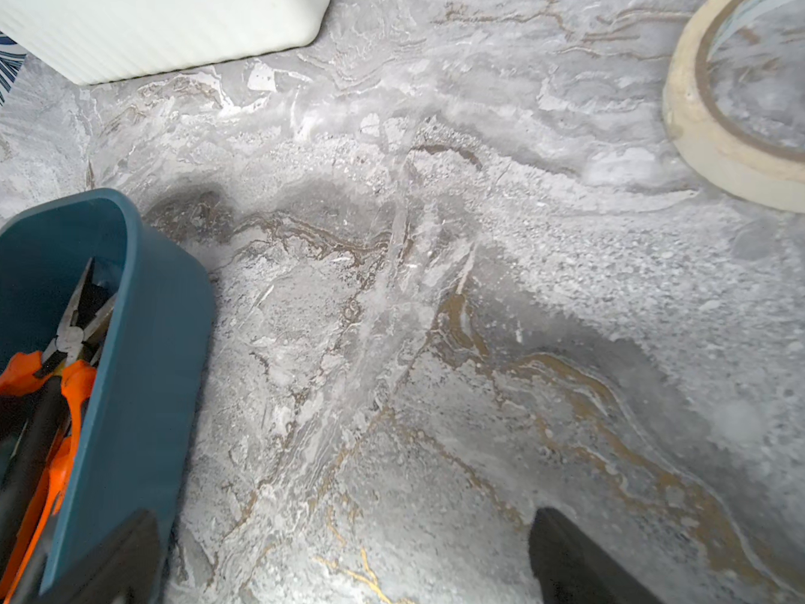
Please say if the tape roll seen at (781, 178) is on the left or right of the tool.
Right.

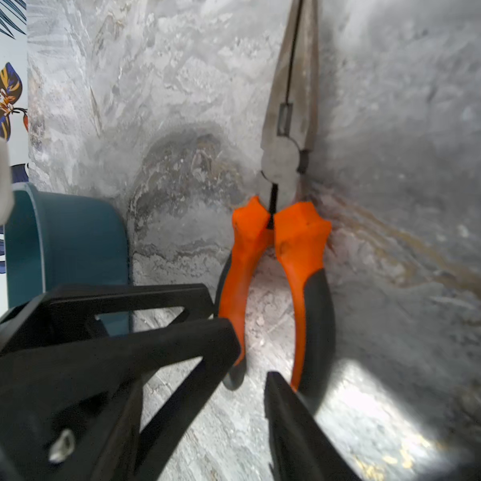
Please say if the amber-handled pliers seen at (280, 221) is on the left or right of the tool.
Right.

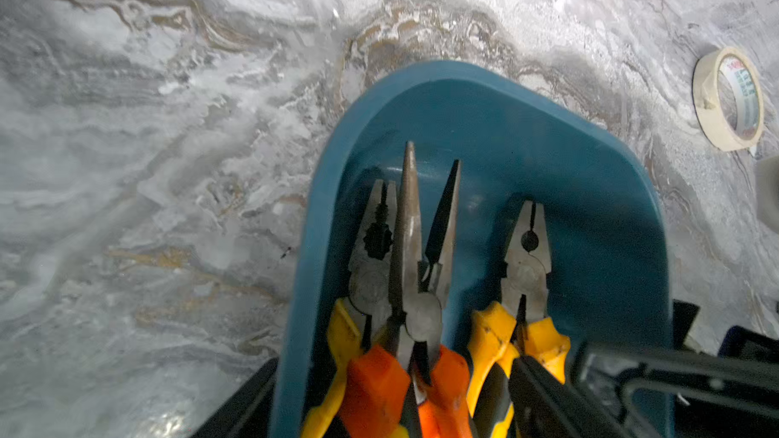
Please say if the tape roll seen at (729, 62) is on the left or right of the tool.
Right.

